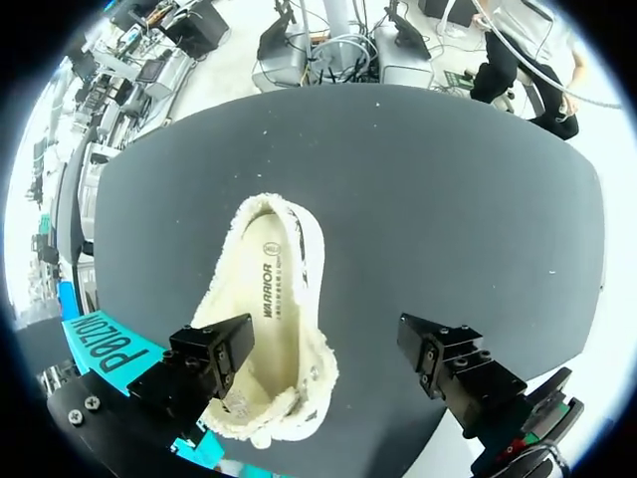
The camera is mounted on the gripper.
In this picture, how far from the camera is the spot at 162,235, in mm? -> ~229 mm
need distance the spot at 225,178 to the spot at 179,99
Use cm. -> ~176.8 cm
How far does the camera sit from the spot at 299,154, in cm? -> ~19.5 cm
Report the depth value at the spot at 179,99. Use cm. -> ~108.5 cm
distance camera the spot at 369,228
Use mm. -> ~186 mm
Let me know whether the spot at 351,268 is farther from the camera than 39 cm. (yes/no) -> no
